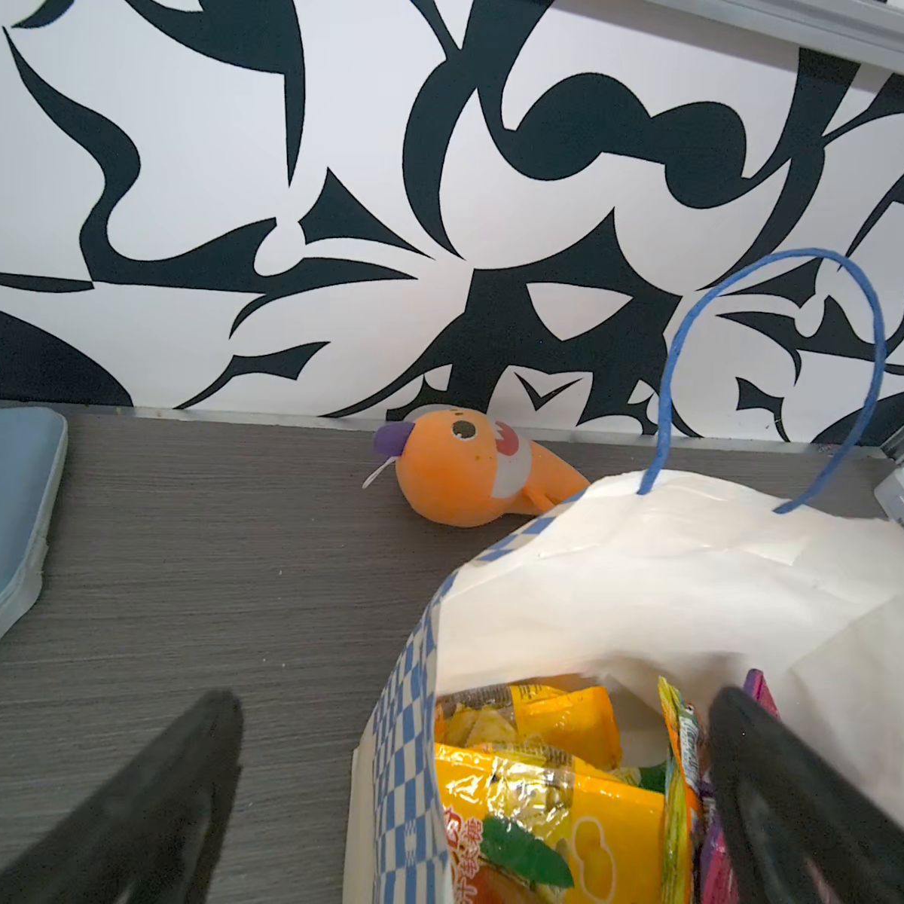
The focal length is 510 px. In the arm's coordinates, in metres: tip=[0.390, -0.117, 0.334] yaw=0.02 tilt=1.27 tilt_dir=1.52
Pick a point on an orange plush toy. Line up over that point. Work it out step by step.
Orange plush toy: at (473, 472)
Going straight down, the gripper lands at: (416, 800)
Gap right in the picture ≈ 0.057 m
Gap up in the picture ≈ 0.252 m
Picture right, in the arm's axes = (cos(yaw), sin(yaw)) = (cos(0.02), sin(0.02)) = (1.000, 0.020)
Picture up, in the arm's axes = (-sin(yaw), cos(yaw)) = (-0.020, 1.000)
Move = gap right * picture right + gap up * picture up = 0.057 * (1.000, 0.020) + 0.252 * (-0.020, 1.000) = (0.052, 0.253) m
Goal = tip + move = (0.390, -0.117) + (0.052, 0.253) = (0.442, 0.136) m
Distance to move = sqrt(0.052^2 + 0.253^2) = 0.258 m
Lined up already (within 0.02 m)? 0.258 >= 0.02, so no
